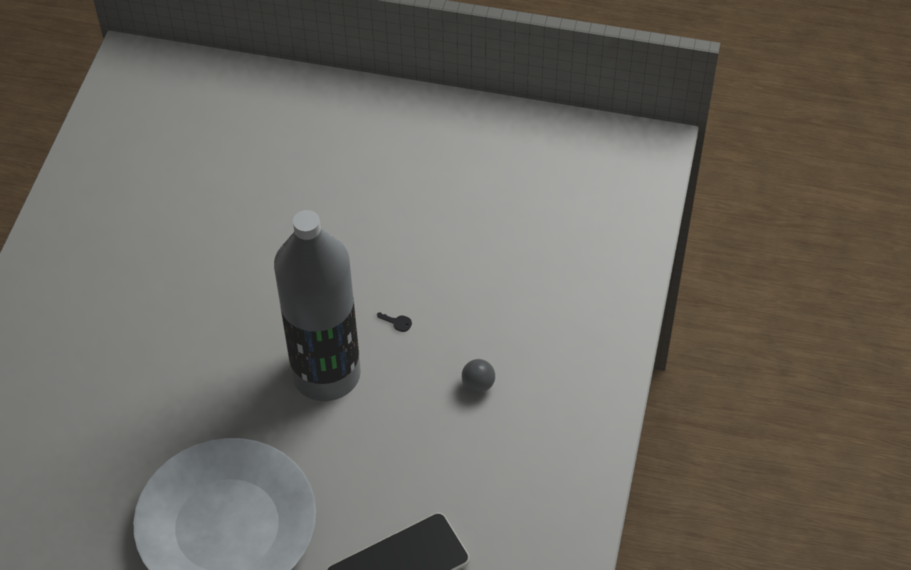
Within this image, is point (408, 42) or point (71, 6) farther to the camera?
point (71, 6)

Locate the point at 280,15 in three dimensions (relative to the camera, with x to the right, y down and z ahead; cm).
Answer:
(-24.8, -38.3, 237.5)

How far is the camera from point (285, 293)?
193.2 cm

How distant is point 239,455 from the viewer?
203.8cm

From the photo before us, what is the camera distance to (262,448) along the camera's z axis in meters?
2.035

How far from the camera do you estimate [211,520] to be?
199.9cm

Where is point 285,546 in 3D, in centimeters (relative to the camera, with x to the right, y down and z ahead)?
(-20.0, 30.8, 197.0)

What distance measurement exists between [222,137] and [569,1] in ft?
4.063

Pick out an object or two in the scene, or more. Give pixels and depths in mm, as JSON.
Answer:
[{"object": "ball", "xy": [478, 375], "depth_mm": 2074}, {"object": "bottle", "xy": [317, 311], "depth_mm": 1942}]

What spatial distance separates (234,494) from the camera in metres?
2.020

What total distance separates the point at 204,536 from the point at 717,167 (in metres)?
1.489

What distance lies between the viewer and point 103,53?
2.457 metres

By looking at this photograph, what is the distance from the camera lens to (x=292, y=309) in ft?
6.404

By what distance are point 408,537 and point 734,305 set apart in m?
1.147

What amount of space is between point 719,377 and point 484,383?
89.1cm

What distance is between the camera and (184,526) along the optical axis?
6.545 feet

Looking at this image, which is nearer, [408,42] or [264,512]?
[264,512]
